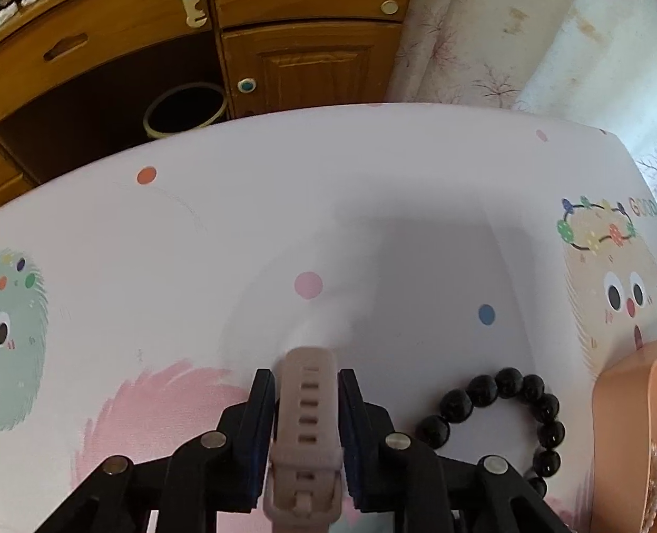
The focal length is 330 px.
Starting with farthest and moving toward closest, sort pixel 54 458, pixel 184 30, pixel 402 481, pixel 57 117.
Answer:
pixel 57 117, pixel 184 30, pixel 54 458, pixel 402 481

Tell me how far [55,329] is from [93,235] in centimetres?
5.6

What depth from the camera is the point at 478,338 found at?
145 mm

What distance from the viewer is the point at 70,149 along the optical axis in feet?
2.06

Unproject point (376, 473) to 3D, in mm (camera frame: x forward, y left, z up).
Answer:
(67, -13, -50)

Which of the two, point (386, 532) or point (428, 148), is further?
point (428, 148)

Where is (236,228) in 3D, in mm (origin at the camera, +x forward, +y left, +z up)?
(153, 45, 19)

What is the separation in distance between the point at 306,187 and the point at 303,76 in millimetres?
512

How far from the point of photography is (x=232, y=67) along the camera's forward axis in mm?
487

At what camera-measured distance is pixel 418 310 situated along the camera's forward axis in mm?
147

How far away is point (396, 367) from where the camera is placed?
136 millimetres

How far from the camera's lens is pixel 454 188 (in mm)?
177

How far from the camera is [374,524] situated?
108mm

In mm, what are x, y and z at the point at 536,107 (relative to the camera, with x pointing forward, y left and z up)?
(303, -257, 200)

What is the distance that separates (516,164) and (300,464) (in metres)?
0.22

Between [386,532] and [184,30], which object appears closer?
[386,532]

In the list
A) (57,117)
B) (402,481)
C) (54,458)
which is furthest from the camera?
(57,117)

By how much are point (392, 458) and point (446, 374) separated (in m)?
0.08

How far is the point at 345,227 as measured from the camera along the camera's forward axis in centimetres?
15.9

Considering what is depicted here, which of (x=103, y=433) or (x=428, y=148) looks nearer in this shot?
(x=103, y=433)

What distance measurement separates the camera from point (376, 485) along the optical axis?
0.06 m

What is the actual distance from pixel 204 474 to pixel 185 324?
3.41 inches

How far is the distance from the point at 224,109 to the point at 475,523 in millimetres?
870
